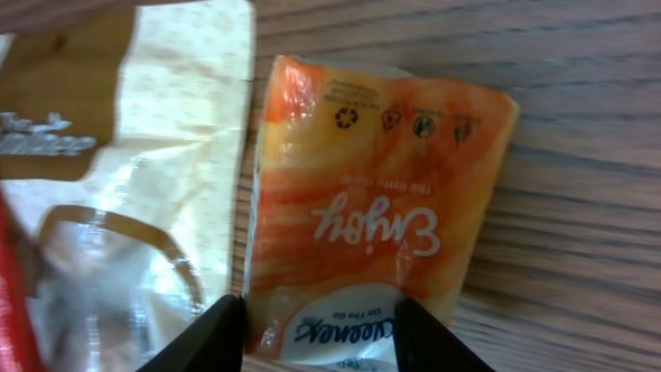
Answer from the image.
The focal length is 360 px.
Say the depth of pixel (186, 108).
Roughly 11.4 cm from the viewpoint.

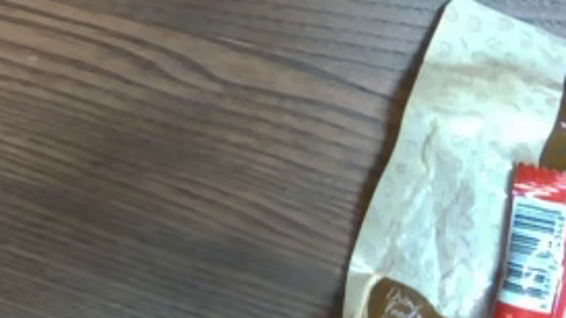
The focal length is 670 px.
Say the depth of pixel (339, 129).
Roughly 24.8 cm from the viewpoint.

